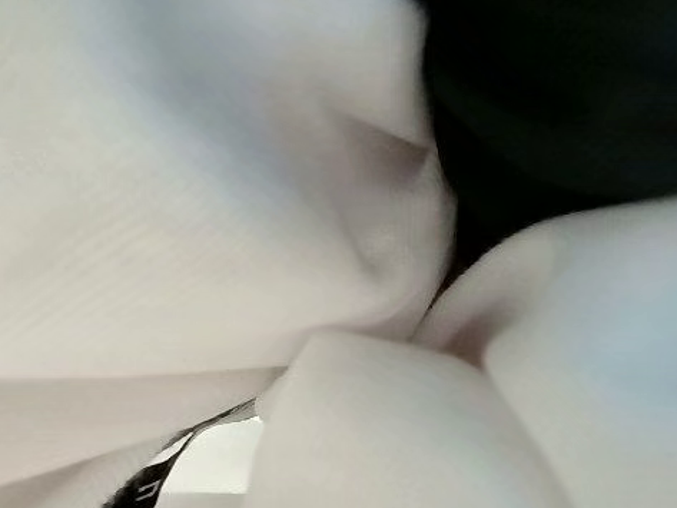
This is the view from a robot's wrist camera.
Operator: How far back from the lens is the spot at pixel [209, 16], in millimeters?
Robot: 63mm
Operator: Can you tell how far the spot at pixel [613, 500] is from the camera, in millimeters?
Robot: 64mm
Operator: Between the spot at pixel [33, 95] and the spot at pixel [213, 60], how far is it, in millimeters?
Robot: 23mm
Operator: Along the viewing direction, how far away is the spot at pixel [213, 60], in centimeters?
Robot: 6cm
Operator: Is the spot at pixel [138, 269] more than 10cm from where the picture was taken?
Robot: no
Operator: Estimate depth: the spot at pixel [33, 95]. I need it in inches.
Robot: 2in
